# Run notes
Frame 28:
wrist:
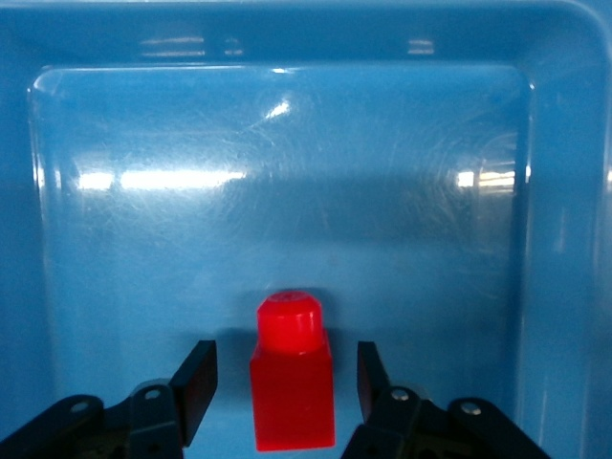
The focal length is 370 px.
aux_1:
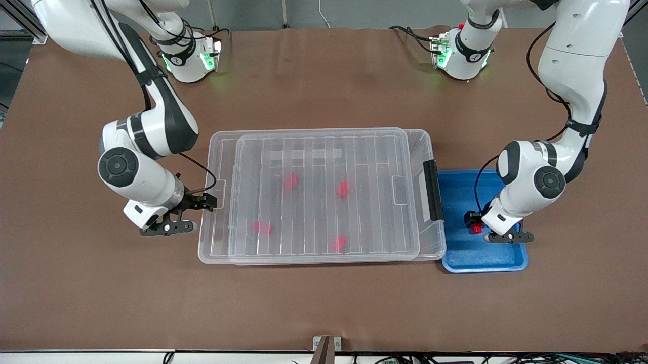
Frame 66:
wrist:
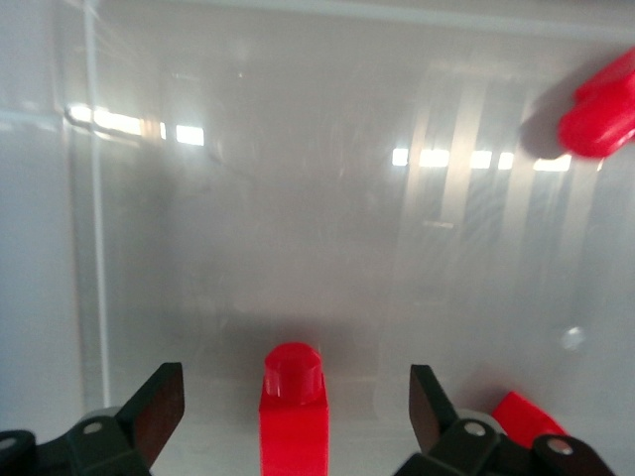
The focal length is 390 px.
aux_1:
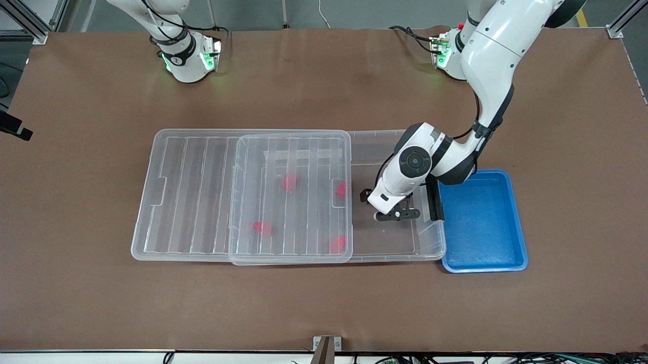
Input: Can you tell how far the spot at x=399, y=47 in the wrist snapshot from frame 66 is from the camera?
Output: 174 mm
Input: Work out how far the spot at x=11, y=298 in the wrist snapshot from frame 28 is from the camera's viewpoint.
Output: 153 mm
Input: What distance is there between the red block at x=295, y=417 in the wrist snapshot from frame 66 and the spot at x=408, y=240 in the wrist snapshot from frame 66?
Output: 98 mm
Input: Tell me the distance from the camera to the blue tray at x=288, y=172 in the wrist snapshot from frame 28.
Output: 161 mm
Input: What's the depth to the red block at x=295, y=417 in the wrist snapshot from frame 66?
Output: 168 mm
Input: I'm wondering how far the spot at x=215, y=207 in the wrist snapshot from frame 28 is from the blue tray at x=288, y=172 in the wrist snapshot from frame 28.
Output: 35 mm
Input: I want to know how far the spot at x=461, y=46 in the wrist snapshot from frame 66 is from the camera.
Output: 175 mm
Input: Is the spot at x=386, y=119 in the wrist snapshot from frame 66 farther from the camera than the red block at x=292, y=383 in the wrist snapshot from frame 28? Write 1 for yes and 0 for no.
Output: 1
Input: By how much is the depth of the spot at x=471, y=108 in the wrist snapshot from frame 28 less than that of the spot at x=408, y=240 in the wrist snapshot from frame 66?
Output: 33 mm
